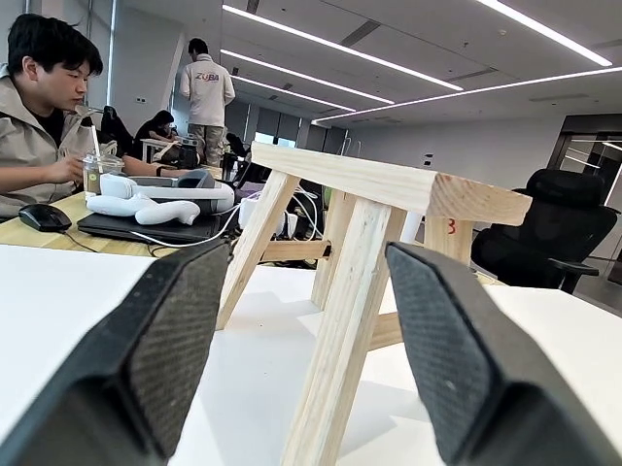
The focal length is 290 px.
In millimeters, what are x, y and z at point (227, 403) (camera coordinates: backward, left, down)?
(-258, 71, 142)

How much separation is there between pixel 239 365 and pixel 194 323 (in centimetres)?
25.6

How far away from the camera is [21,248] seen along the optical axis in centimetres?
43.8

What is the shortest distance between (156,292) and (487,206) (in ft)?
0.584

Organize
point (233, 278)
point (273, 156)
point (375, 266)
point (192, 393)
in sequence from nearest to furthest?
point (192, 393)
point (375, 266)
point (273, 156)
point (233, 278)

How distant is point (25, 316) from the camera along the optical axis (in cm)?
30.2

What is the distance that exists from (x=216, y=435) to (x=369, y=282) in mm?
177

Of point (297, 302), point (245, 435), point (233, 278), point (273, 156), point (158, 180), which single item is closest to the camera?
point (245, 435)

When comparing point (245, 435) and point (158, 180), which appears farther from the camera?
point (158, 180)

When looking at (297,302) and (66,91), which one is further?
(66,91)

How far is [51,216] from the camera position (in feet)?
1.810

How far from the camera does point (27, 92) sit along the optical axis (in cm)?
86.6

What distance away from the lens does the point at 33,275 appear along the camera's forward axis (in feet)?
1.236

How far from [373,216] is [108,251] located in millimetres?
518

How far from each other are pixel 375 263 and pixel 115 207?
62.1 centimetres

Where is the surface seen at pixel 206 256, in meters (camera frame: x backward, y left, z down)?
(-0.083, 0.029, 0.004)

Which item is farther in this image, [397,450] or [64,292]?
[64,292]

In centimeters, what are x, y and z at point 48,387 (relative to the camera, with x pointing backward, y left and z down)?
(-4.6, 4.1, 2.3)

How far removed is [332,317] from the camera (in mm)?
187

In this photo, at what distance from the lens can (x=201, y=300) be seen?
8.0 cm

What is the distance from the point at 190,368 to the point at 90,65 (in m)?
1.213

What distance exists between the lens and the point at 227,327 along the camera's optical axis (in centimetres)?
36.1

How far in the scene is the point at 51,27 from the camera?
834 millimetres
